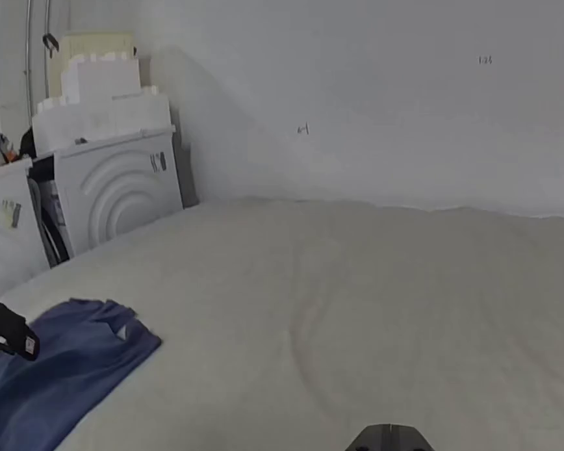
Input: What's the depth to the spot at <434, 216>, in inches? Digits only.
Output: 36.5
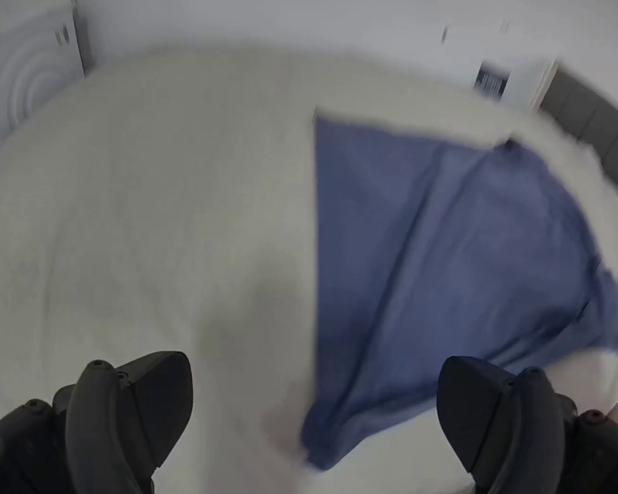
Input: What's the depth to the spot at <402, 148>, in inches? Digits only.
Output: 16.4
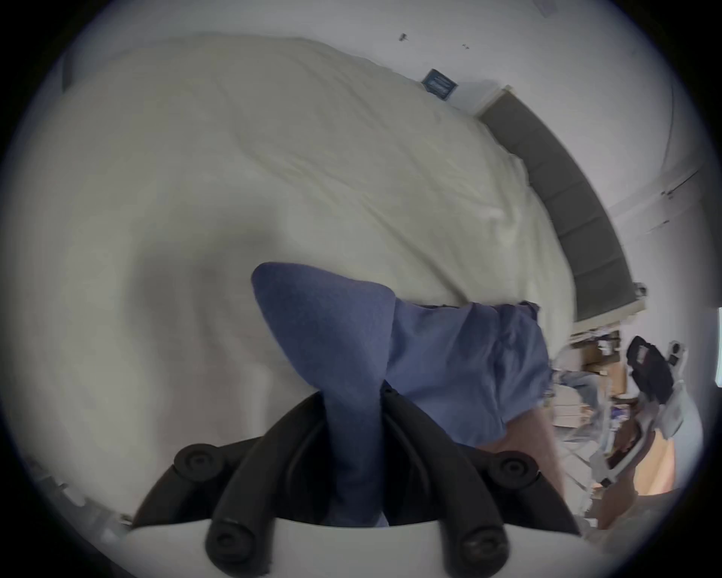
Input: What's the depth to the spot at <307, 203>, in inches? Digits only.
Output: 7.0
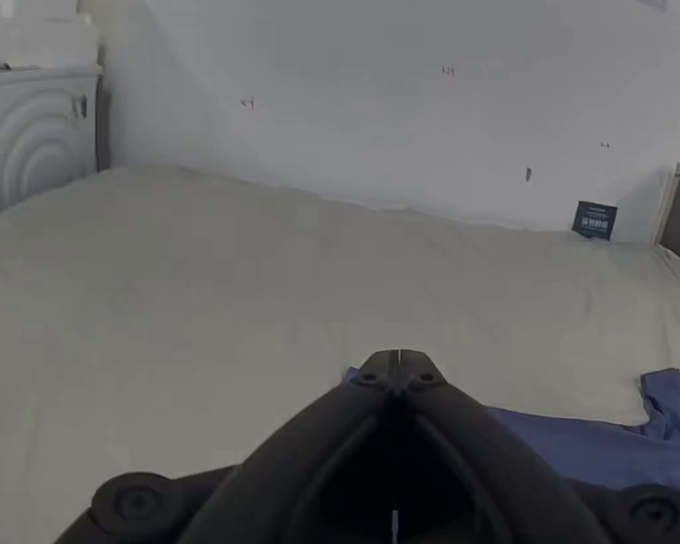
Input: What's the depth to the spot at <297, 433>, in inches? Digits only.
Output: 3.1
